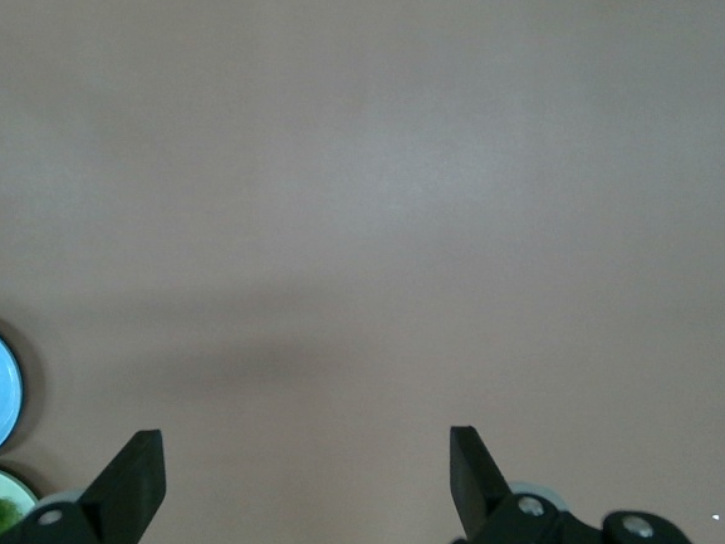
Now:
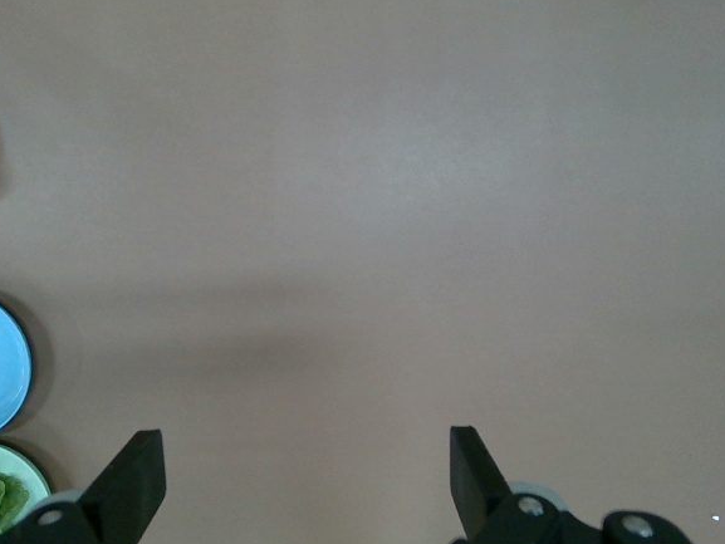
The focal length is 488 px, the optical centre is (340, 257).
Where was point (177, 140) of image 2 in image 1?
[161, 157]
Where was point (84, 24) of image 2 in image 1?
[65, 46]
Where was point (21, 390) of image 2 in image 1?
[13, 412]
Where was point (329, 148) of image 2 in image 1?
[312, 160]
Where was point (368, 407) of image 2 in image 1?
[361, 417]
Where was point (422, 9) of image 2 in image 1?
[399, 18]
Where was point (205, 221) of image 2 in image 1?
[191, 237]
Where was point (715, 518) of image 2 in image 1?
[715, 517]
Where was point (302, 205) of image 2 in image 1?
[286, 217]
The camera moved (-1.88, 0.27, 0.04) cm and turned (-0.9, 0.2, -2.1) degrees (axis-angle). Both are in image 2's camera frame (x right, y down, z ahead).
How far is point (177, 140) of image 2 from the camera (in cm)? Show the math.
In image 1: (161, 157)
Lens distortion: small
Without the rotation = (161, 157) rotated by (0.9, -0.2, 2.1) degrees = (162, 142)
Parallax in x = 162 - 177 = -15 px
Pixels from centre = 162 - 340 = -178 px
Depth = (focal length * move right - pixels from centre * move ahead) / parallax = (488 * (-1.88) - (-178) * 0.04) / (-15) = (-917.44 - (-7.12)) / (-15) = -910.32 / (-15) = 60.7 cm
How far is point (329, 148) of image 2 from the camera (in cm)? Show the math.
In image 1: (312, 160)
Lens distortion: small
Without the rotation = (312, 160) rotated by (0.9, -0.2, 2.1) degrees = (314, 151)
Parallax in x = 314 - 329 = -15 px
Pixels from centre = 314 - 340 = -26 px
Depth = (focal length * move right - pixels from centre * move ahead) / parallax = (488 * (-1.88) - (-26) * 0.04) / (-15) = (-917.44 - (-1.04)) / (-15) = -916.4 / (-15) = 61.1 cm
